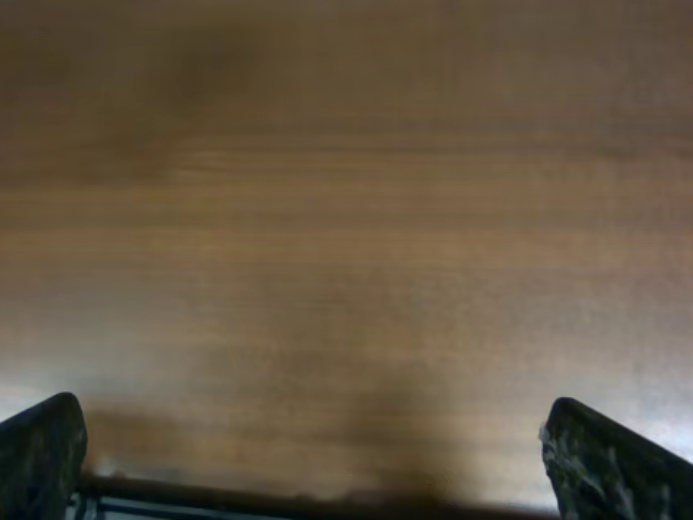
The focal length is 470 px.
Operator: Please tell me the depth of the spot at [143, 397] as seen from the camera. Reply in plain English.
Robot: The camera is 46.3 cm from the spot at [143, 397].
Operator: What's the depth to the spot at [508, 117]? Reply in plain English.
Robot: 43.1 cm or so.
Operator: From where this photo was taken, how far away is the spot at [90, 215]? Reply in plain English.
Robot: About 48.6 cm.
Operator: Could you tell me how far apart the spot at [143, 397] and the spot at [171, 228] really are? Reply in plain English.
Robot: Around 17.5 cm.
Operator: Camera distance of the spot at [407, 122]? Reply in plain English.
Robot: I'd estimate 44.4 cm.
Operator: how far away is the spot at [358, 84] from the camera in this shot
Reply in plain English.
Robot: Its depth is about 45.4 cm.
